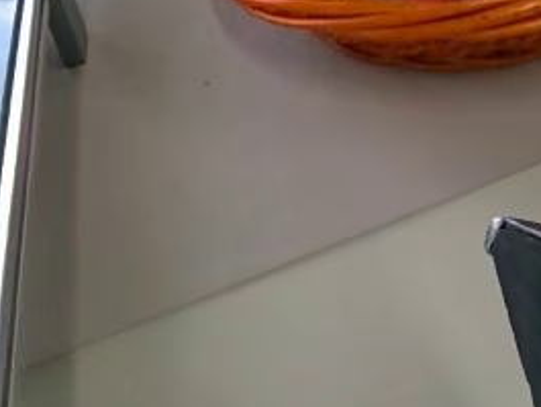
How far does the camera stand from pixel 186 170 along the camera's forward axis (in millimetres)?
378

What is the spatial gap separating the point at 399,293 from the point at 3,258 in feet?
0.471

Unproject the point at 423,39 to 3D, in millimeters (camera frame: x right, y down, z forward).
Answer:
(59, -65, 332)

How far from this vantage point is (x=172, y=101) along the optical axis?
418mm

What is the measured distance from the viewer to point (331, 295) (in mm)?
312

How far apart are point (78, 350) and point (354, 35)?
17.0 centimetres

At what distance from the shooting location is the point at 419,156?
35.7 centimetres

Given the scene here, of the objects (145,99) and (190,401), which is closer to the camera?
(190,401)

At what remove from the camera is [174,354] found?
0.993 ft

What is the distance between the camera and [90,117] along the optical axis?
42.4 cm

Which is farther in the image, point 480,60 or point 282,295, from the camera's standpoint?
point 480,60

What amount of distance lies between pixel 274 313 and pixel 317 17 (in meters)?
0.126

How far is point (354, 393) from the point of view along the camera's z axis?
0.914 feet

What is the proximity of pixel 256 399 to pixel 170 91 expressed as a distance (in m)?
0.198

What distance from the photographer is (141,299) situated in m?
0.325

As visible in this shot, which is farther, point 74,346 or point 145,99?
point 145,99

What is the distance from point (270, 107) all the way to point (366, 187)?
75 mm

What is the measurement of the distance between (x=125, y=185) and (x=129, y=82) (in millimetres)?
83

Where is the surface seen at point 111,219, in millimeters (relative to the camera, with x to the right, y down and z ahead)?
(-73, 7, 363)

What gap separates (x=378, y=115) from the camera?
382 mm

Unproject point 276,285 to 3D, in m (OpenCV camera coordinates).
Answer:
(0.002, 0.032, 0.320)
